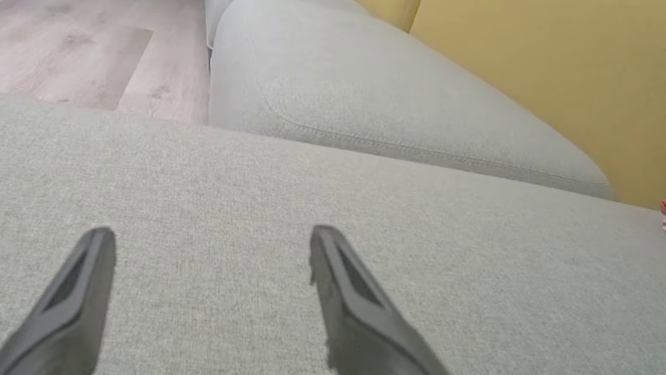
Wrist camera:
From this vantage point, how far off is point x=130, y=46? 186.0 cm
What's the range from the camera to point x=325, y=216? 33.9 cm
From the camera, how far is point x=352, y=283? 9.4 cm
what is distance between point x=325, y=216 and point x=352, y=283 24.5 cm
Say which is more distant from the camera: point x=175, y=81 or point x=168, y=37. Point x=168, y=37
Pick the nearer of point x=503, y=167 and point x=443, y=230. Point x=443, y=230
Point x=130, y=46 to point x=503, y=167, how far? 161.7 cm
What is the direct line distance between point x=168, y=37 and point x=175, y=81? 64.1 cm
